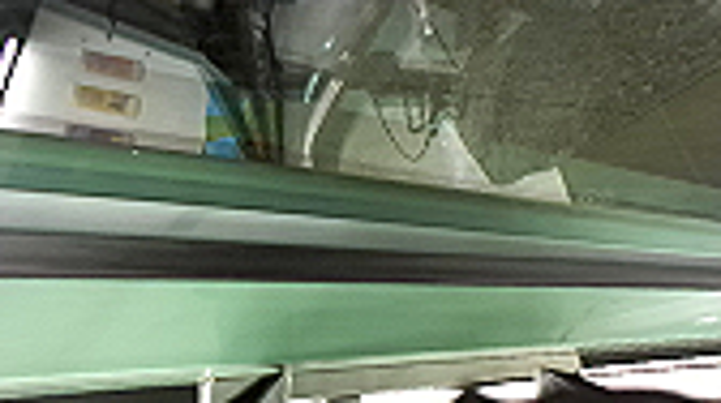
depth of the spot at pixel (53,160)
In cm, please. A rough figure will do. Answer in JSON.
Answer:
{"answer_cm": 15}
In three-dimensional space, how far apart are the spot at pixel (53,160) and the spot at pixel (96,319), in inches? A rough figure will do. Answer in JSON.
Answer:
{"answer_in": 3}
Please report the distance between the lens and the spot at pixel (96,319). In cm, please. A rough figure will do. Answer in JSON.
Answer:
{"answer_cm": 20}
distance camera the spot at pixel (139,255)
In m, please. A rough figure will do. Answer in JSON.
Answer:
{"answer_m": 0.17}
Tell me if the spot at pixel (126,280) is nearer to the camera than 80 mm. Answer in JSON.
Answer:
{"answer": false}
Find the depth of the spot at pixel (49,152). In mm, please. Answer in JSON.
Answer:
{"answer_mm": 153}
